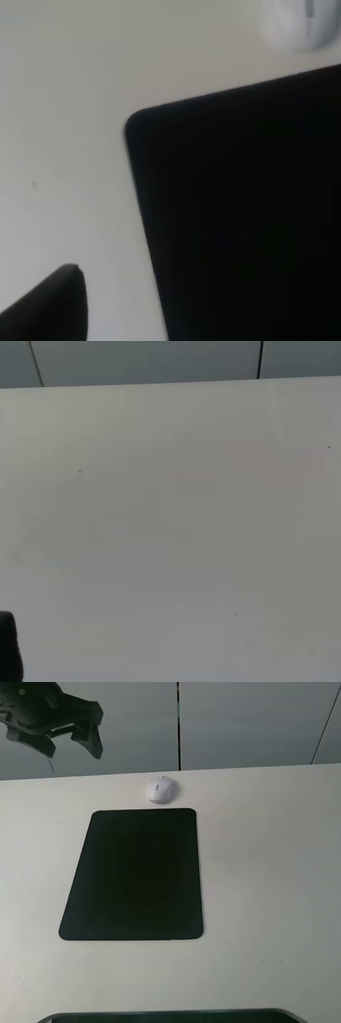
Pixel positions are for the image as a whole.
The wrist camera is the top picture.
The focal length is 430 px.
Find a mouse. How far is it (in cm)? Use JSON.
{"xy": [305, 21], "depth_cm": 34.5}
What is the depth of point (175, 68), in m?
0.332
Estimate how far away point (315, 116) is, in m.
0.337
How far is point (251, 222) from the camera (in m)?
0.324
